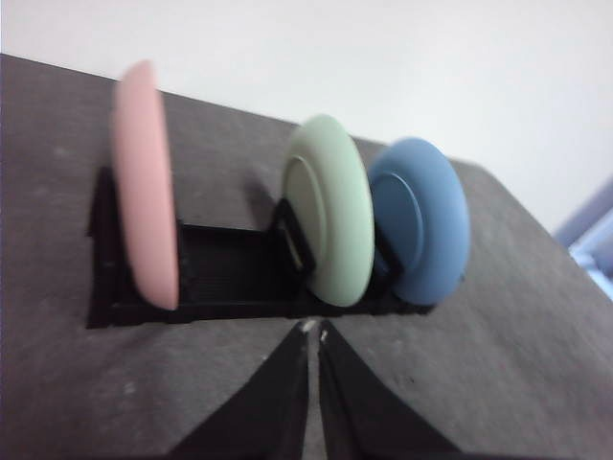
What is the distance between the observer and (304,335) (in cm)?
11.5

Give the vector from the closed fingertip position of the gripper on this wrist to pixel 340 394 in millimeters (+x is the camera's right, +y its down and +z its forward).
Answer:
(4, 2, -39)

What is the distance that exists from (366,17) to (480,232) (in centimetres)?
44.2

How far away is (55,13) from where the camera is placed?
1.869ft

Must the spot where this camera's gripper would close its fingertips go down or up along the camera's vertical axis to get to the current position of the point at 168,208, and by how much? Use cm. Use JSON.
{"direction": "up", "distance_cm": 4.4}

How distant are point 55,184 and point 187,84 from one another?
31.3 centimetres

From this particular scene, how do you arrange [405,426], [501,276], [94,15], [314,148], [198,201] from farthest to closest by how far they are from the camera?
1. [501,276]
2. [94,15]
3. [198,201]
4. [314,148]
5. [405,426]

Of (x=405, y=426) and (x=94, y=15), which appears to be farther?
(x=94, y=15)

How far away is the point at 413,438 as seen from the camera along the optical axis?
0.070m

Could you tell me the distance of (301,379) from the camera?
0.098 metres

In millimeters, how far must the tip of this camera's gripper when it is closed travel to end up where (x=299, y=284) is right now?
327

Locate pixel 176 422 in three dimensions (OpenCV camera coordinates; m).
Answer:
(-0.106, 0.148, 0.337)

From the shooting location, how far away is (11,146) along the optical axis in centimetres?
46.9

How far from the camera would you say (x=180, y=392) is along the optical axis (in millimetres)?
355

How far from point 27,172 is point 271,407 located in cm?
48.0

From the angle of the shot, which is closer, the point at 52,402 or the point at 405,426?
the point at 405,426

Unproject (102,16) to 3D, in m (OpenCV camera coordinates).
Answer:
(-0.285, -0.290, 0.591)

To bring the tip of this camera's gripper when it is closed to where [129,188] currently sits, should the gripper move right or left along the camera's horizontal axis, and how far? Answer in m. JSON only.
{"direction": "left", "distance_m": 0.118}

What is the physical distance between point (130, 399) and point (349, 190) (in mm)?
236

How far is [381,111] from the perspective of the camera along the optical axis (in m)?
0.878

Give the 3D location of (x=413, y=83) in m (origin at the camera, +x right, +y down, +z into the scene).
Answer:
(0.194, -0.287, 0.853)

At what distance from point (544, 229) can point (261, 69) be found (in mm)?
728

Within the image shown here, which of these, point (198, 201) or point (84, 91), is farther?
point (84, 91)

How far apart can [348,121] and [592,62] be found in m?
0.598

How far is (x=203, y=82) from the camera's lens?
707 mm

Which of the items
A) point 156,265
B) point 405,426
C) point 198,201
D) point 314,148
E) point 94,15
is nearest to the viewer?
point 405,426

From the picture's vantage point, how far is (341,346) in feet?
0.341
